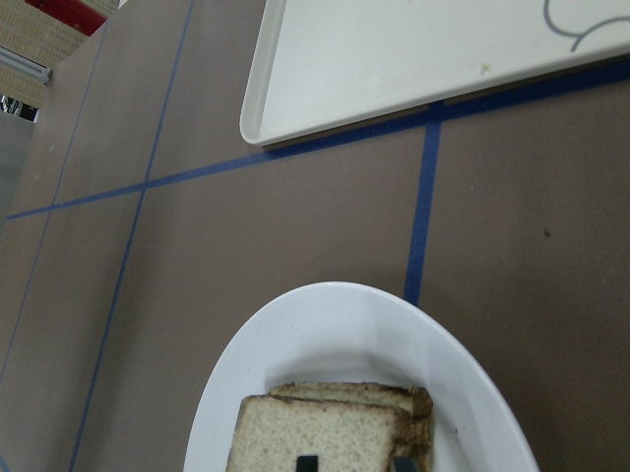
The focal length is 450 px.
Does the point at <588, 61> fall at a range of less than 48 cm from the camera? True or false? True
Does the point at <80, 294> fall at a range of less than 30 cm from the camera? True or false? False
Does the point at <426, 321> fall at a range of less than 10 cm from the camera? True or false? False
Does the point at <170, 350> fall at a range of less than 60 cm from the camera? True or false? True
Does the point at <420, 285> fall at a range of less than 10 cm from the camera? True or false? False
